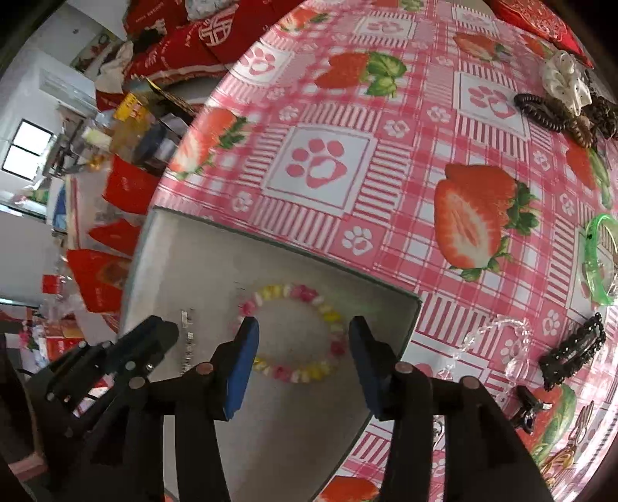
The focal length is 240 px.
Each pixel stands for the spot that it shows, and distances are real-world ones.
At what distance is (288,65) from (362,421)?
33.7 centimetres

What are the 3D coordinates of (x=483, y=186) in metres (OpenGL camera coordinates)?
(0.123, 0.053, -0.122)

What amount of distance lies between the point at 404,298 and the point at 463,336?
50mm

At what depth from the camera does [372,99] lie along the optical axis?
160 millimetres

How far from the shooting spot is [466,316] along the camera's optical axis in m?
0.12

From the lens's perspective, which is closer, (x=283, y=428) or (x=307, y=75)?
(x=283, y=428)

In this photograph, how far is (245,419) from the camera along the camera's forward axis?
0.15 meters

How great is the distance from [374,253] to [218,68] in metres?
1.42

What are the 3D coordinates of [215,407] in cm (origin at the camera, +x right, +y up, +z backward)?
(-2.8, -4.6, -6.2)

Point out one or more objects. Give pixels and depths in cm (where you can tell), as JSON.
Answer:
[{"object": "clear bead bracelet", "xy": [498, 340]}, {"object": "green bangle", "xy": [593, 263]}, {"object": "tablecloth", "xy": [386, 174], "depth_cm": 14.8}]

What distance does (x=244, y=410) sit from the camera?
0.485 ft

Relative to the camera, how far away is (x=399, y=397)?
6.8 centimetres

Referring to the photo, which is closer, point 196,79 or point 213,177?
point 213,177

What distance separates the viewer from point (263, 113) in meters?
0.20

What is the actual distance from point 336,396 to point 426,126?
201 millimetres

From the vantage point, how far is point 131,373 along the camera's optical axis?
0.314ft

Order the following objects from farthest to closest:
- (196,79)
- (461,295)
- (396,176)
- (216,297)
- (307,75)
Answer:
(196,79) > (307,75) > (216,297) > (396,176) > (461,295)

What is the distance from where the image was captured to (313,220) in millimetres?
161
